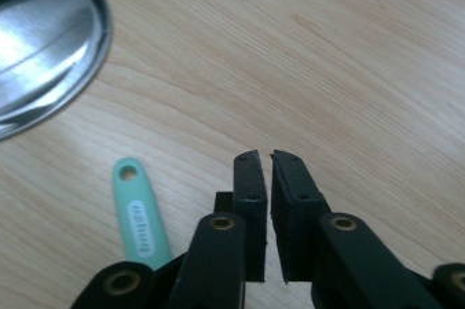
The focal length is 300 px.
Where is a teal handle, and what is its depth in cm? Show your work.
Location: (146, 245)
Opposite edges: (118, 219), (158, 209)
Size in pixels = √((158 - 118)² + (219 - 209)²) = 41 px
Real size ≈ 1.7 cm
Distance = focal length · real size / size in pixels = 300 · 1.7 / 41 = 12.4 cm
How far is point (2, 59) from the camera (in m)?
0.150
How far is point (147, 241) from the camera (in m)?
0.125
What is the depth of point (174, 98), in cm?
16.0
